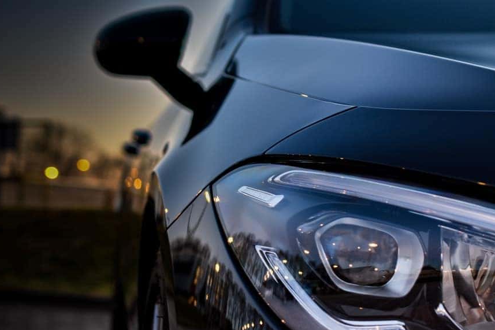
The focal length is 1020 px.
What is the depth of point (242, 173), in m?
1.673
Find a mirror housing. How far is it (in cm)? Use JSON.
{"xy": [151, 51], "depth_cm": 226.2}
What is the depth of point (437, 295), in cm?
148.8
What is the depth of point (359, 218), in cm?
154.2
